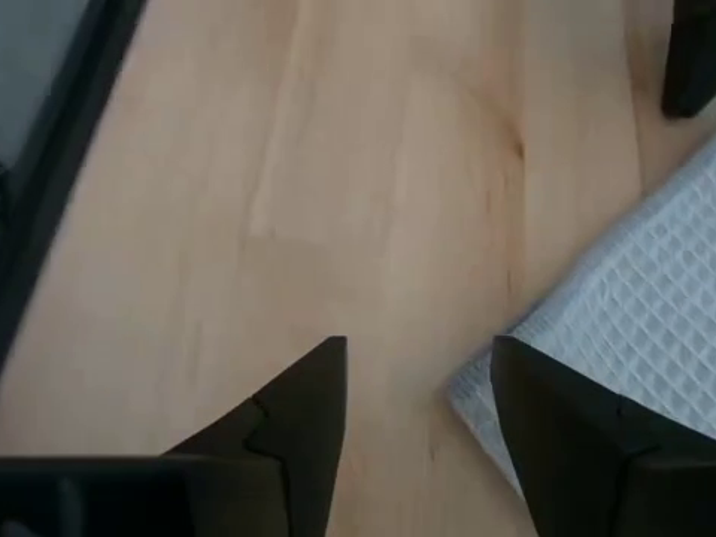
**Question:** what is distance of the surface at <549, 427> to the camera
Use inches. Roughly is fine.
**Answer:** It's 3 inches away.

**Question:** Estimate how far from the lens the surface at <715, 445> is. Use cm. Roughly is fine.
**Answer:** That's 6 centimetres.

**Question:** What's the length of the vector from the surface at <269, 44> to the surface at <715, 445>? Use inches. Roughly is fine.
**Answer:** approx 7 inches

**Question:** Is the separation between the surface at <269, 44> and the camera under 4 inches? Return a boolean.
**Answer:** false

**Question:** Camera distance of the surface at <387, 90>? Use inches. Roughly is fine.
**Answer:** Estimated at 7 inches.

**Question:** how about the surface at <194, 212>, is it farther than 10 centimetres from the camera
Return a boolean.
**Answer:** true

